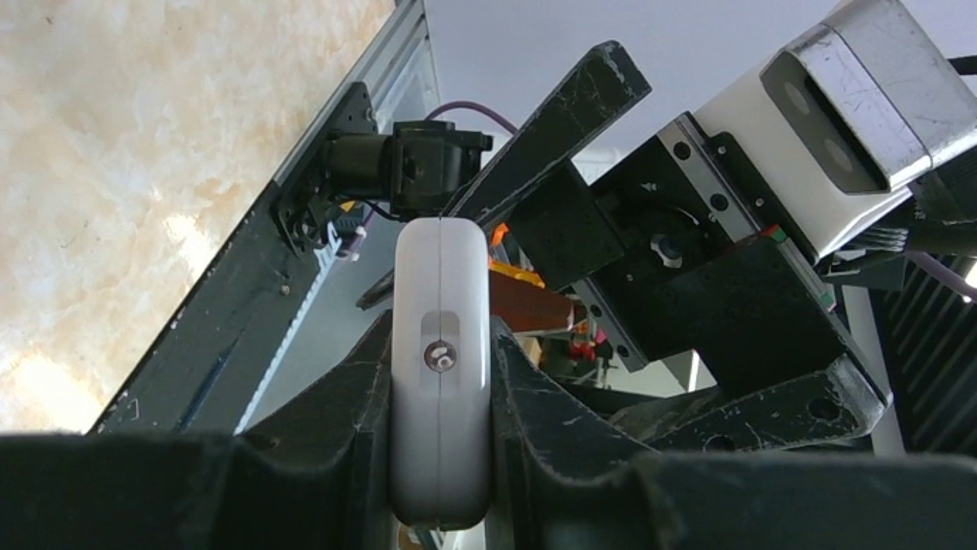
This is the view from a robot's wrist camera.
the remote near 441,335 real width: 1.7 centimetres
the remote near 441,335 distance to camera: 10.5 centimetres
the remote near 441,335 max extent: 5.3 centimetres
